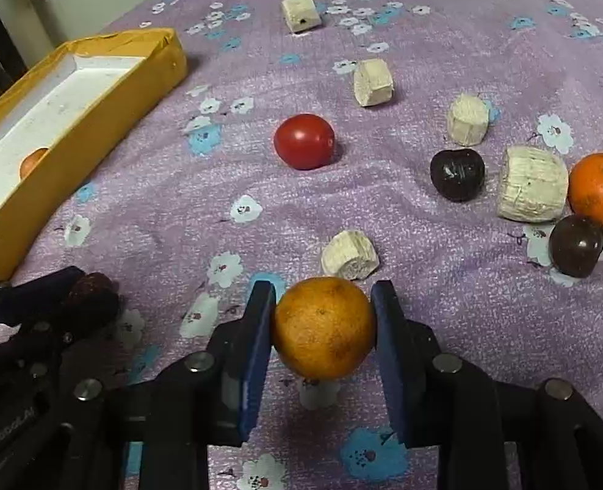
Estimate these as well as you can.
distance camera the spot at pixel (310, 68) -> 25.0 cm
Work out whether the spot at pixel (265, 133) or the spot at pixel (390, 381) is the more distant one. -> The spot at pixel (265, 133)
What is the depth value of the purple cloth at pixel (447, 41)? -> 23.9 cm
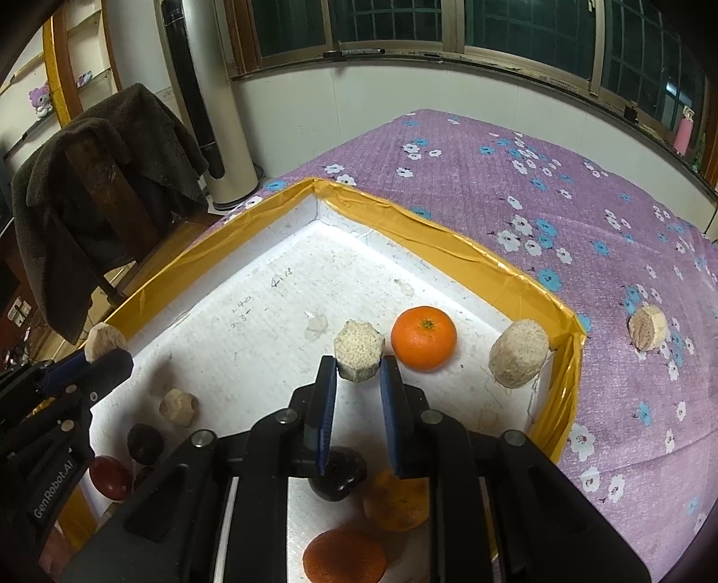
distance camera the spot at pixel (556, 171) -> 29.2 cm
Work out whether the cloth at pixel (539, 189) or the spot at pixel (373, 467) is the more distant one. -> The cloth at pixel (539, 189)
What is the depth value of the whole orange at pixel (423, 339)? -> 12.9 cm
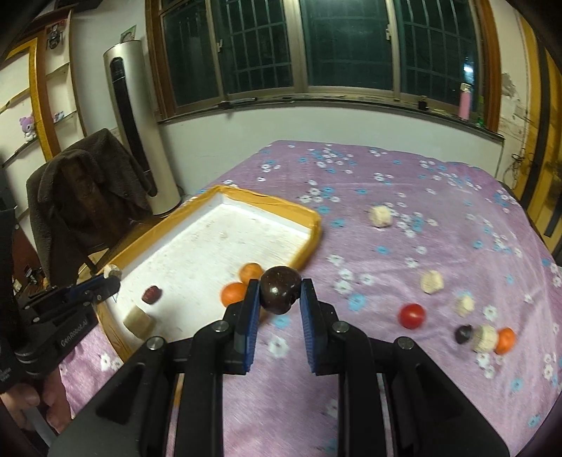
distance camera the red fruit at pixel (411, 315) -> 18.5 cm
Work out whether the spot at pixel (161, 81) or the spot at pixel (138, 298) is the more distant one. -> The spot at pixel (161, 81)
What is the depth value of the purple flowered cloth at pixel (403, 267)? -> 25.8 cm
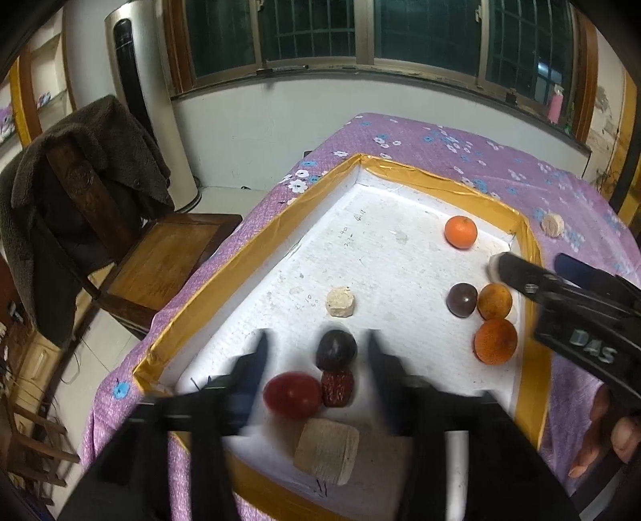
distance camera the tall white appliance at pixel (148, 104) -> 95.4 cm
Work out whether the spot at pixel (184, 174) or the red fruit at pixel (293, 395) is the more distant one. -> The spot at pixel (184, 174)
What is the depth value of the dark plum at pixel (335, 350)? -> 13.4 cm
